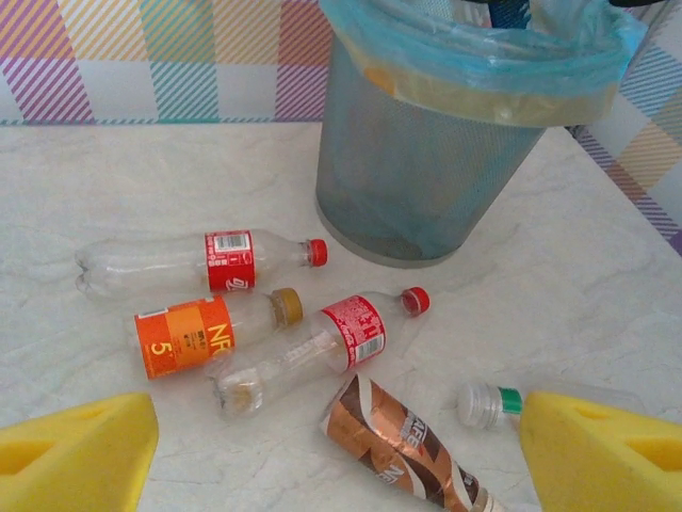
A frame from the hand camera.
How far apart, point to point, are the table at (x=575, y=276) and the spot at pixel (x=521, y=254)? -> 0.076 metres
quick q: the spot at pixel (x=135, y=234) farther from cam than the spot at pixel (x=469, y=250)? -> No
How much distance separates the camera from the table at (x=575, y=276)? -> 0.555 metres
What depth does the camera see the spot at pixel (x=521, y=254) at? -> 0.563 metres
What's the range from the camera to the spot at pixel (x=606, y=386)? -> 0.458 metres
Say the depth of the spot at pixel (x=290, y=307). -> 0.405 metres
Camera-to-spot at pixel (x=242, y=63) range? -> 0.594 metres
Camera distance of the spot at pixel (x=603, y=193)? -> 0.686 metres
